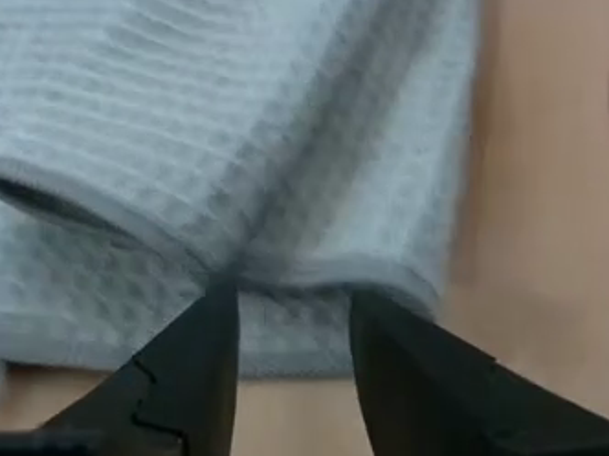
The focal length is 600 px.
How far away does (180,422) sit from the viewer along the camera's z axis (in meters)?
0.061

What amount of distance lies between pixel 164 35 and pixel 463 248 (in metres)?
0.101

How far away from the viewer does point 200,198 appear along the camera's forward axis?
0.125 meters

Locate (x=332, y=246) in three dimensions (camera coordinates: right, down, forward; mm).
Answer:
(6, 4, 132)

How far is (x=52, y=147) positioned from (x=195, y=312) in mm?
63

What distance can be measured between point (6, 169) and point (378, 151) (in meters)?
0.090

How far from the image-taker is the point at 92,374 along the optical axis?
5.56 inches

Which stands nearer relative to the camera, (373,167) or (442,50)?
(373,167)

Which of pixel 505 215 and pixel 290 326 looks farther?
pixel 505 215

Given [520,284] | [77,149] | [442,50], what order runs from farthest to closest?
[442,50]
[520,284]
[77,149]

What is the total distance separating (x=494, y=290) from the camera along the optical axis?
15.0cm

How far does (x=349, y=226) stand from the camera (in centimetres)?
13.5

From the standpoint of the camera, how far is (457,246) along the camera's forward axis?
0.509 ft

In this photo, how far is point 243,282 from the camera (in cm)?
13.4

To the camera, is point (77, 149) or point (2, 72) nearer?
point (77, 149)

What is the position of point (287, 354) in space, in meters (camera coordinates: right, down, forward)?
(-0.004, 0.029, 0.138)

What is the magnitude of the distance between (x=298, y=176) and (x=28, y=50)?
11.2 cm

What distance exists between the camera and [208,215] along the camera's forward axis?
12.5 centimetres

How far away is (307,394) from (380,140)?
0.217ft

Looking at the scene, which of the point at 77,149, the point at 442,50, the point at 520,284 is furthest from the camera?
the point at 442,50

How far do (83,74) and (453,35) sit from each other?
0.109 meters

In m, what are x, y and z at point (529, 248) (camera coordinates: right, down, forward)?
(0.055, 0.005, 0.155)

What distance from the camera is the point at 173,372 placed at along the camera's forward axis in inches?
2.82
